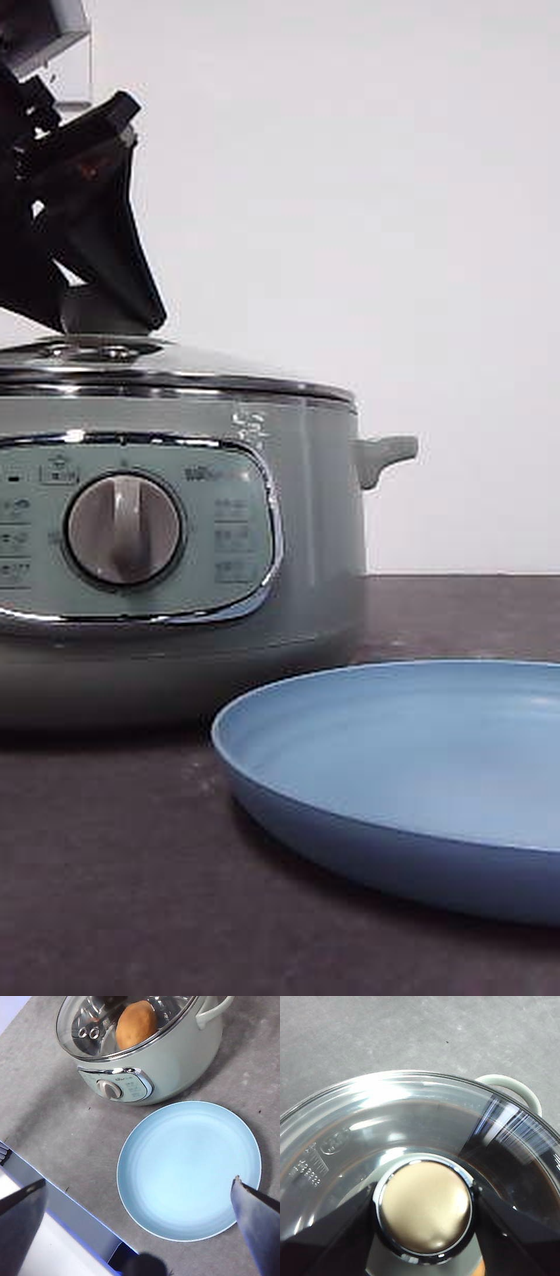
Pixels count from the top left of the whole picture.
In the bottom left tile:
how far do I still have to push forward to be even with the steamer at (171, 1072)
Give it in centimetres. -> 26.1
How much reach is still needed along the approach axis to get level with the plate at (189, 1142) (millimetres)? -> 246
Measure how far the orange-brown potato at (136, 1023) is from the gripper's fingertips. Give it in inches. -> 13.2
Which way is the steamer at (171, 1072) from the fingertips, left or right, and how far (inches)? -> right: 1.7
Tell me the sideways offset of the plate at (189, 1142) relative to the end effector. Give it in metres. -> right: 0.073
